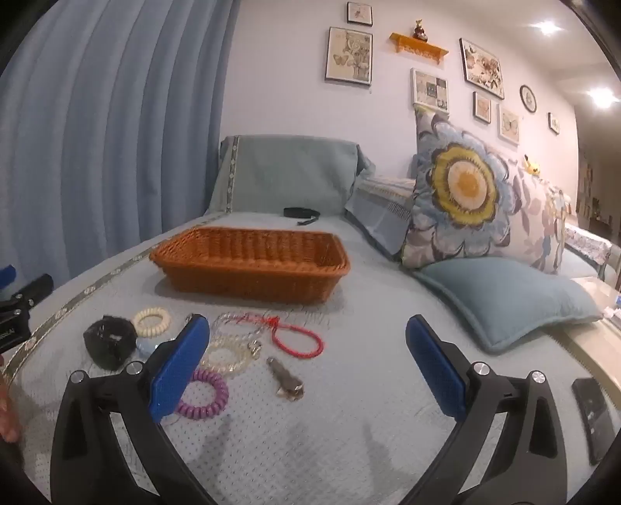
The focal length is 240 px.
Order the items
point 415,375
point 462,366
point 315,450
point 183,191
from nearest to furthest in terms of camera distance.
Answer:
1. point 462,366
2. point 315,450
3. point 415,375
4. point 183,191

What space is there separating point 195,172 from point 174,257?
3.060 ft

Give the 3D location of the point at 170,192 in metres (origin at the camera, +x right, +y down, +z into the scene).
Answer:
(-0.579, -0.249, 0.858)

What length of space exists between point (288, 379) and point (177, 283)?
0.732 ft

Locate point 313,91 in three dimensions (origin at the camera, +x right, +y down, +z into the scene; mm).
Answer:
(24, -1002, 1253)

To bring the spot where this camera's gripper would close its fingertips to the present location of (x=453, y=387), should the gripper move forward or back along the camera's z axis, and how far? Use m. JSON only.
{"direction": "back", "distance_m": 0.070}

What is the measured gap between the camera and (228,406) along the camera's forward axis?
0.158 m

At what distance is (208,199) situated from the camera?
4.171 feet

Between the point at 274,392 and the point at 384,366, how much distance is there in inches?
4.49

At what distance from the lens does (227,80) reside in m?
1.201

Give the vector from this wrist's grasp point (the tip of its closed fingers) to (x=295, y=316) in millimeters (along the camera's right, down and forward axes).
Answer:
(-18, 45, 169)

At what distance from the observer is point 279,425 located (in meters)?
0.148

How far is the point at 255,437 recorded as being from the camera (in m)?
0.136

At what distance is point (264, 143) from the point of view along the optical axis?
122.0 cm

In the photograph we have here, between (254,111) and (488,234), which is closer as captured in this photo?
(488,234)

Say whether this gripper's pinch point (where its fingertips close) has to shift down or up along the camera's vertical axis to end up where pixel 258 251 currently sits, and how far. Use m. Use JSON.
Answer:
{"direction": "up", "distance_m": 0.039}

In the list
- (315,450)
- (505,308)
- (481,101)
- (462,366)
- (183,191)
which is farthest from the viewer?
(481,101)

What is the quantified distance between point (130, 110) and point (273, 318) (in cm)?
79.1

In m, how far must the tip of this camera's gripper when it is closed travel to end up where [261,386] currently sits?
0.108

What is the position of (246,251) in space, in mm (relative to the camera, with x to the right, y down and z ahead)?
(-121, -2, 451)

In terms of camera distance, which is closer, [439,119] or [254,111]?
[439,119]

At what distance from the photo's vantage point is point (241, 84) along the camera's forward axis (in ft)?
3.991

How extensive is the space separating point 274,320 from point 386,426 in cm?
17.8

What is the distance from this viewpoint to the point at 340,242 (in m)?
0.403

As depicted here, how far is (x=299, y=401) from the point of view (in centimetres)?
17.3

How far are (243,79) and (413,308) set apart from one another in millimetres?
1592

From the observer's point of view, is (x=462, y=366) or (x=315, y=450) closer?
(x=462, y=366)
